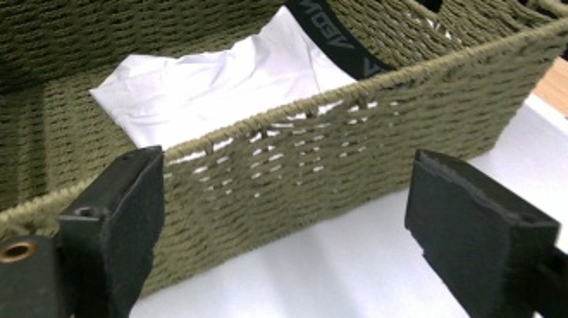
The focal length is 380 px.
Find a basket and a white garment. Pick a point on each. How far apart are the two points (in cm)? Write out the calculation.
Basket: pixel (12, 36), depth ≈ 33.5 cm
White garment: pixel (172, 98), depth ≈ 33.6 cm
Difference across the image ≈ 15.5 cm
Depth difference = 33.6 − 33.5 = 0.1 cm
Straight-line distance = √(difference across the image² + depth difference²) = √(15.5² + 0.1²) = 15.5 cm
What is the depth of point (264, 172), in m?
0.198
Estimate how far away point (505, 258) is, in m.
0.068
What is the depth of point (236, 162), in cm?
18.1
